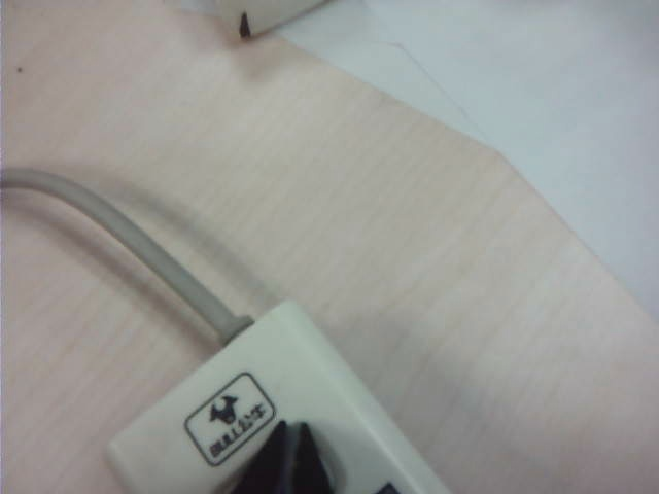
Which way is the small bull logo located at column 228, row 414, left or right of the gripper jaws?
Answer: left
